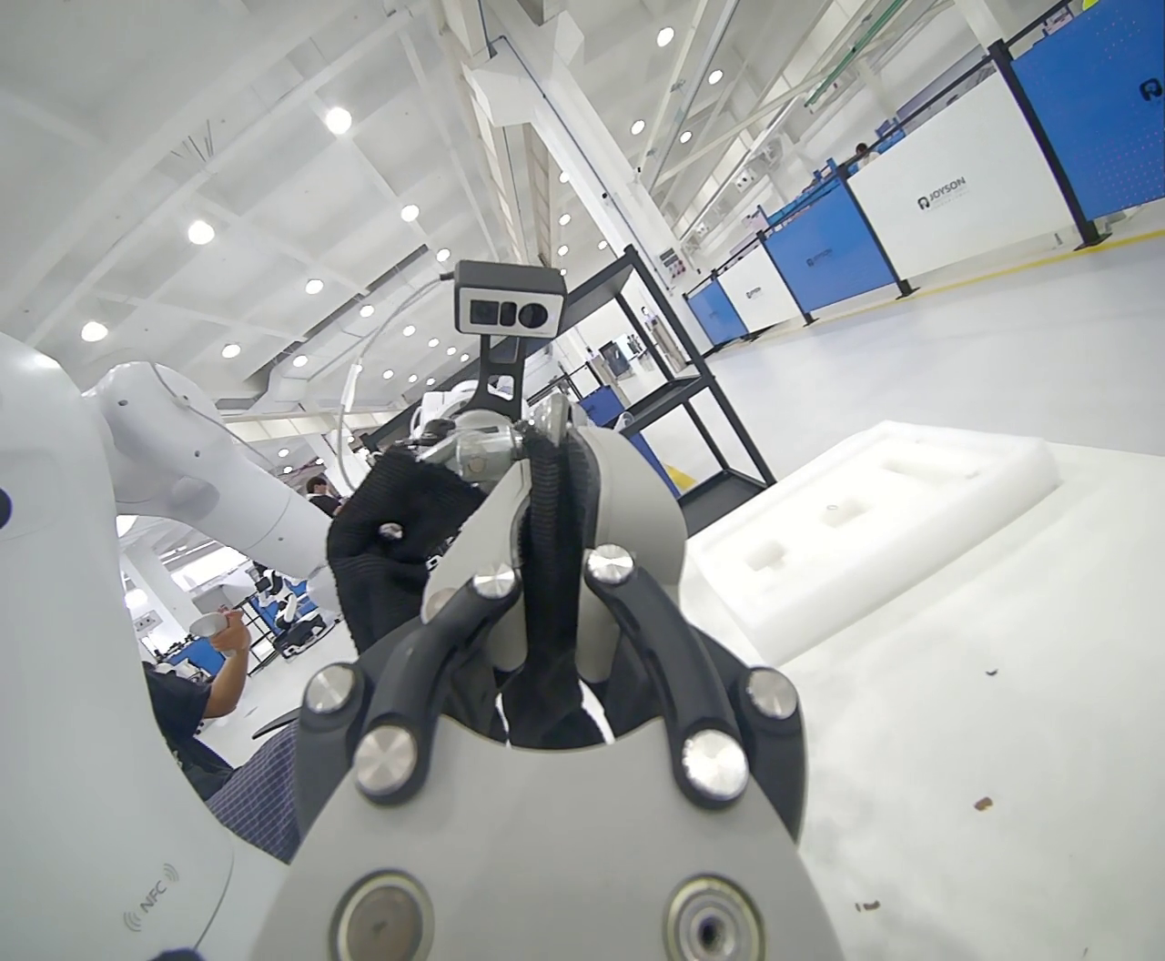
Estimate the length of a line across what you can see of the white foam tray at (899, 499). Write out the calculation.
Real span ≈ 30.2 cm
Opposite edges: (727, 609), (1000, 435)
Span in pixels = √((1000 − 727)² + (609 − 435)²) = 324 px
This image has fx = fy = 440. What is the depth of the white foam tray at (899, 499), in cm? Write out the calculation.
Depth = focal length × real span / span in pixels = 440 × 30.2 / 324 = 41.0 cm
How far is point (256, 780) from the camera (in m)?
0.661
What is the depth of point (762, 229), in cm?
408.1
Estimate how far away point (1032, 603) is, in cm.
28.1
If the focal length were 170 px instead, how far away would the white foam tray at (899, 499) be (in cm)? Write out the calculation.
Depth = focal length × real span / span in pixels = 170 × 30.2 / 324 = 15.8 cm
